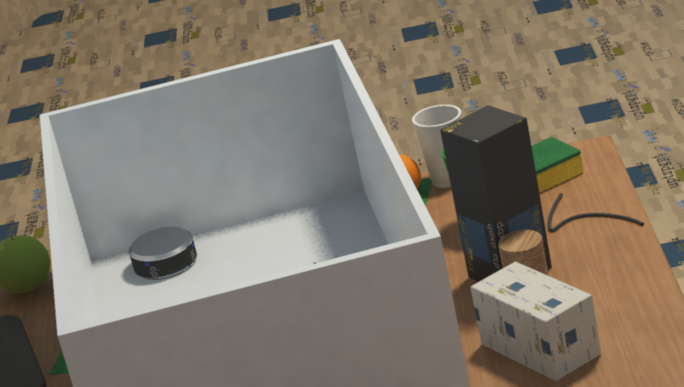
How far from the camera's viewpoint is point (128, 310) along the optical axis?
2.386 metres

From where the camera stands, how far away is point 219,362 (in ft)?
6.393

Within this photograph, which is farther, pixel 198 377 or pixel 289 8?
pixel 289 8

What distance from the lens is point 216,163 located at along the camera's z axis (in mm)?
2501

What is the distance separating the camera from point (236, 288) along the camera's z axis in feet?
6.297

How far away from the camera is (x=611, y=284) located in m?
2.217

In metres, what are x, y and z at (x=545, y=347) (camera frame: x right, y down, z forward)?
(0.220, 0.166, 2.043)

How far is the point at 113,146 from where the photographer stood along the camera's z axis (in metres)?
2.466

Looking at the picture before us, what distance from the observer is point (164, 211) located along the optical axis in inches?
99.07

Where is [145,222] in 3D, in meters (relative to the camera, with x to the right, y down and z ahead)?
(-0.261, 0.038, 2.518)

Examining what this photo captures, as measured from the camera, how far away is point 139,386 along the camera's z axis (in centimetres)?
194.4

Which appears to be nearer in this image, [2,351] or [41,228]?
[2,351]

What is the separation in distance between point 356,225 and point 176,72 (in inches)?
110.22

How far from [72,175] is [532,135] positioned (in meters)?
2.100

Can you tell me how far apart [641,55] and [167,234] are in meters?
2.455

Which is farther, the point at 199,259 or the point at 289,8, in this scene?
the point at 289,8

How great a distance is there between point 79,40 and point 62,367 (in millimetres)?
3382
